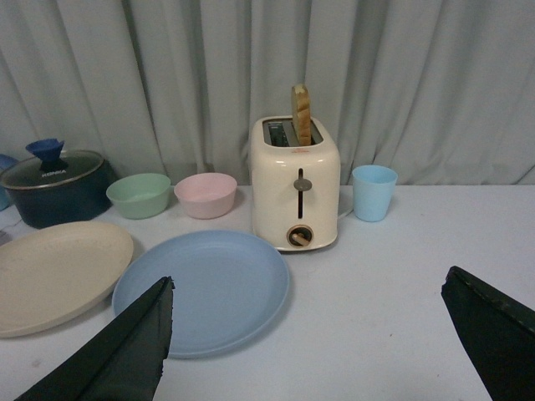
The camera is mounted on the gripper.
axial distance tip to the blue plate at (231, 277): 28.1 cm
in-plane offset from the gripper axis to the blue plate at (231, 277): 6.1 cm left, then 25.7 cm down
